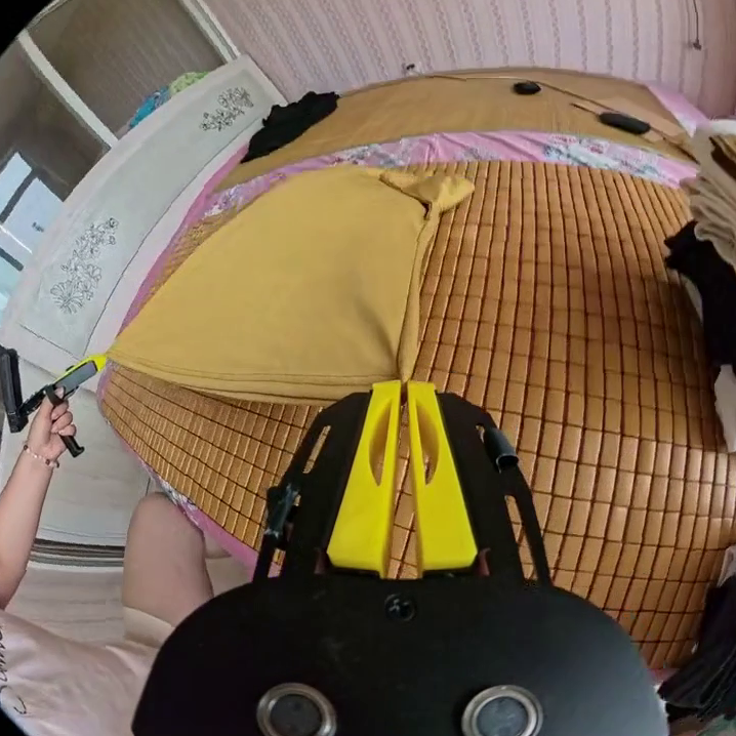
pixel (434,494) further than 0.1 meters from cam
nope
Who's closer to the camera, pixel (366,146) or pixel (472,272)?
pixel (472,272)
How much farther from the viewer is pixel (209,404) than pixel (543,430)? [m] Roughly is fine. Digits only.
0.20
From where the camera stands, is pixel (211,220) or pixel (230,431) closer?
pixel (230,431)
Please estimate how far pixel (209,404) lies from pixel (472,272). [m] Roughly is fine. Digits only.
0.44
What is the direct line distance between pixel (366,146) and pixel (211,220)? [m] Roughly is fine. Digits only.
0.54
